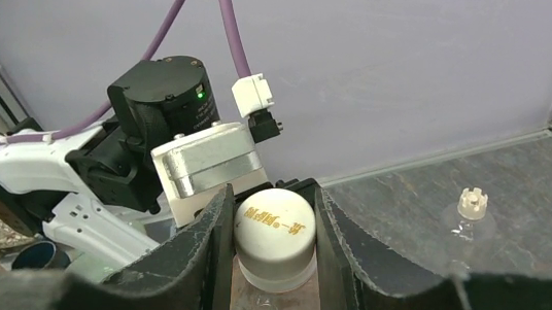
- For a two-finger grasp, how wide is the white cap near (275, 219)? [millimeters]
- 19 mm
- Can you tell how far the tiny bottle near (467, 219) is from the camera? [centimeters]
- 51.1 cm
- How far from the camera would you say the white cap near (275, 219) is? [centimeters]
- 12.5 cm
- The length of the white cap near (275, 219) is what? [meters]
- 0.033 m
